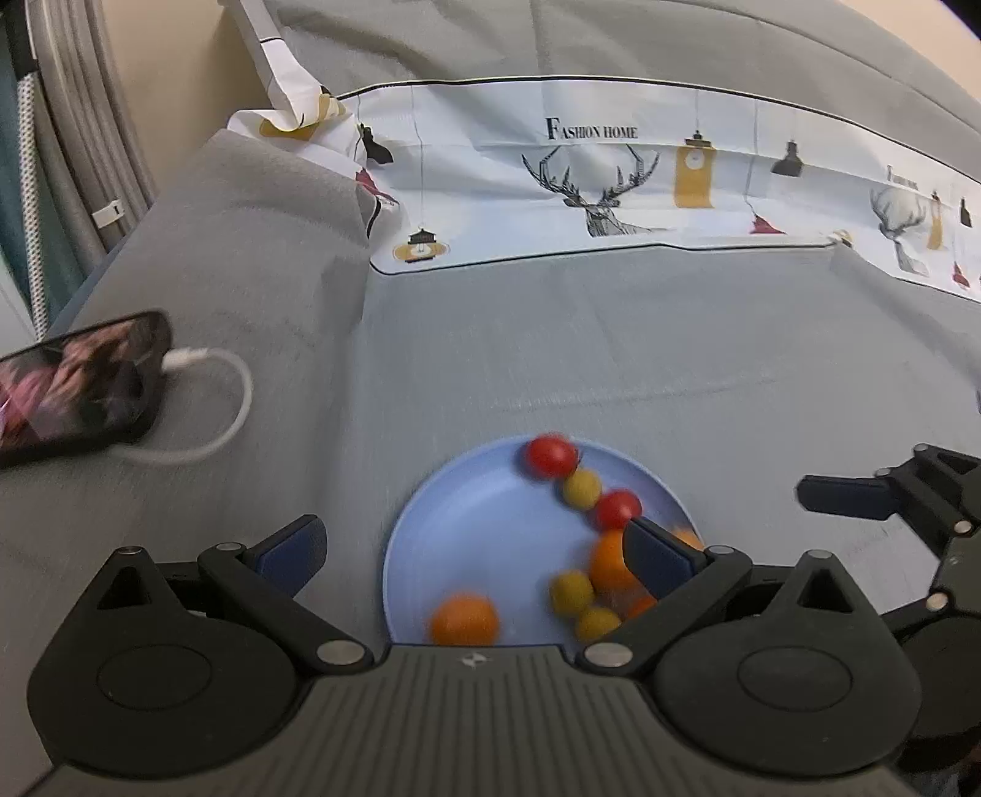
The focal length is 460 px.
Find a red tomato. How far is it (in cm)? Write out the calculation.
Pixel: (550, 455)
Opposite edges: (524, 457), (579, 457)
Span in pixels = 579 - 524 = 55 px
Physical span ~ 3.6 cm
Depth = focal length * physical span / span in pixels = 460 * 3.6 / 55 = 30.1 cm
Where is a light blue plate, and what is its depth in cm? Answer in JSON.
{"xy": [466, 534], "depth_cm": 27.6}
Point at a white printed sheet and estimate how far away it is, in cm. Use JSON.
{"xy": [644, 184], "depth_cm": 53.3}
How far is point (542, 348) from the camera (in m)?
0.396
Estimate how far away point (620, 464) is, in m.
0.292
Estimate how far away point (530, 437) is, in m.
0.304
